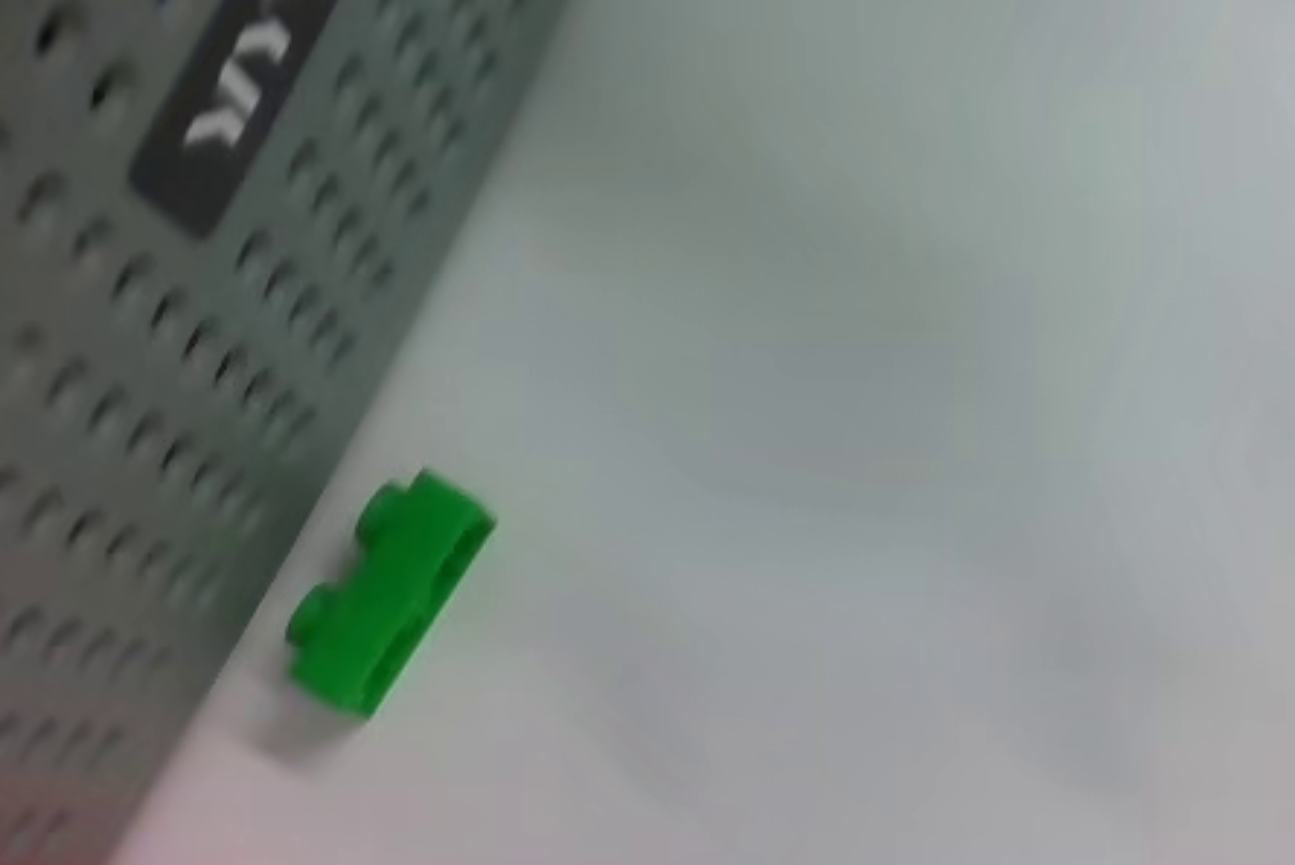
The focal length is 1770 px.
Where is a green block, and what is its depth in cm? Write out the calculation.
Position in the image: (423, 531)
Edge pixels: (313, 695), (449, 485)
Size in the image = √((449 - 313)² + (695 - 485)²) = 250 px
Actual size ≈ 3.1 cm
Distance = focal length × actual size / size in the image = 1770 × 3.1 / 250 = 21.9 cm
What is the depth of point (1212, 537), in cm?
24.3
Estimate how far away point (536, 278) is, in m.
0.26
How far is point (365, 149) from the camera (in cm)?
19.4
